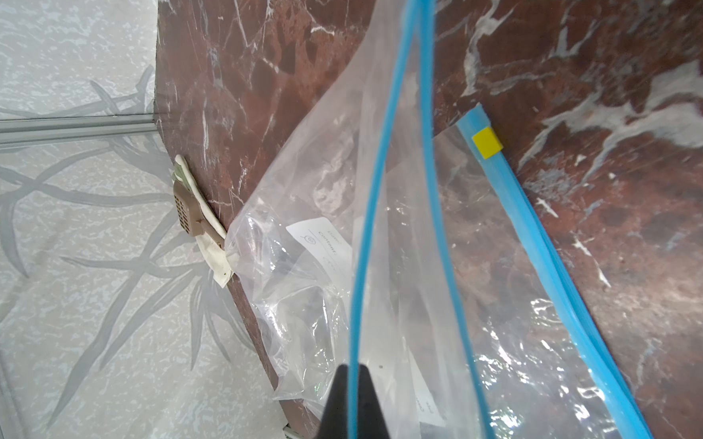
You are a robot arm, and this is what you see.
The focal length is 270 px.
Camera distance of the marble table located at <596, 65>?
11.5 cm
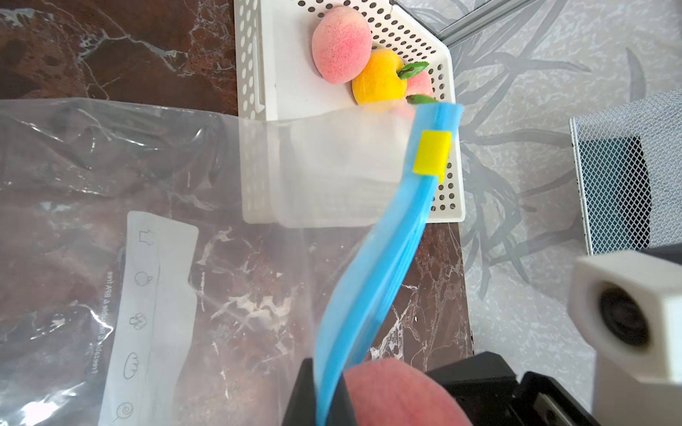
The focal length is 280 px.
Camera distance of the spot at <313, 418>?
6.9 cm
